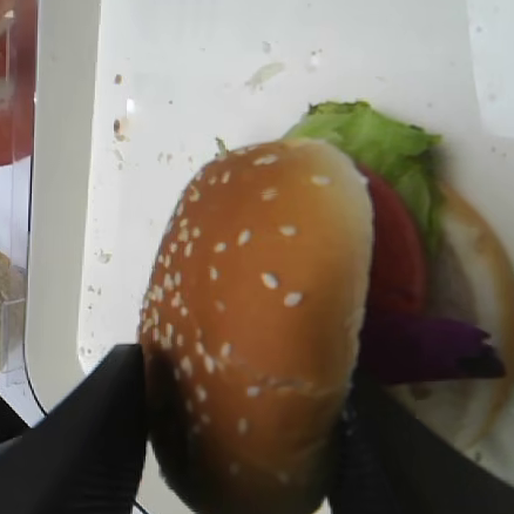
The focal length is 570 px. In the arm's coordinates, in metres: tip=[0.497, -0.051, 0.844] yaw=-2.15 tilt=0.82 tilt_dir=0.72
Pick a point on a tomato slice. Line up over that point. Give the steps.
Tomato slice: at (394, 257)
Where the gripper would land: (231, 390)
Offset right in the image ≈ 0.013 m
Offset up in the image ≈ 0.025 m
Image right, in the arm's axes = (cos(yaw), sin(yaw)) = (cos(-2.15), sin(-2.15)) = (-0.547, -0.837)
Image up, in the arm's axes = (-sin(yaw), cos(yaw)) = (0.837, -0.547)
Move = offset right * image right + offset up * image up = 0.013 * (-0.547, -0.837) + 0.025 * (0.837, -0.547) = (0.014, -0.025) m
Target = tip + move = (0.497, -0.051) + (0.014, -0.025) = (0.511, -0.076) m
Length of the move = sqrt(0.014^2 + (-0.025)^2) = 0.029 m
Lined up before moving (within 0.02 m)? 0.029 >= 0.02, so no
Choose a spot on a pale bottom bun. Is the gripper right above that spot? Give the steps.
Pale bottom bun: at (481, 309)
Where the gripper would land: (231, 390)
Offset right in the image ≈ 0.027 m
Offset up in the image ≈ 0.012 m
Image right, in the arm's axes = (cos(yaw), sin(yaw)) = (cos(-2.15), sin(-2.15)) = (-0.547, -0.837)
Image up, in the arm's axes = (-sin(yaw), cos(yaw)) = (0.837, -0.547)
Move = offset right * image right + offset up * image up = 0.027 * (-0.547, -0.837) + 0.012 * (0.837, -0.547) = (-0.005, -0.029) m
Target = tip + move = (0.497, -0.051) + (-0.005, -0.029) = (0.492, -0.080) m
Length of the move = sqrt((-0.005)^2 + (-0.029)^2) = 0.029 m
Lined up (within 0.02 m)? 0.029 >= 0.02, so no
